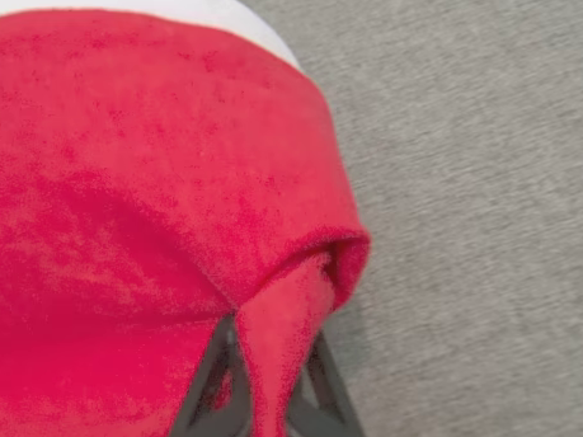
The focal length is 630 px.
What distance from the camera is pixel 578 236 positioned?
0.497 ft

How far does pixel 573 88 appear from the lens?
0.173 metres

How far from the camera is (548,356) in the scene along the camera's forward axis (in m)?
0.138

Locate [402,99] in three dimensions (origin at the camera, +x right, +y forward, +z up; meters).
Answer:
(0.030, 0.179, 0.032)

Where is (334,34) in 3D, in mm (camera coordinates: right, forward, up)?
(13, 194, 55)

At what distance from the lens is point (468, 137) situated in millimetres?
169

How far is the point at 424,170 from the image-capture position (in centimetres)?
16.6

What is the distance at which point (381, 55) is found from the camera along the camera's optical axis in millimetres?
187

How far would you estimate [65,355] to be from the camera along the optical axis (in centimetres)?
12.4

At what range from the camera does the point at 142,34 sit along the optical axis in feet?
0.437

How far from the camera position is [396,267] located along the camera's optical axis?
0.504 feet

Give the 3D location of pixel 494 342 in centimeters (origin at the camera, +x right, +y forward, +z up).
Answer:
(4.6, 14.2, -2.8)
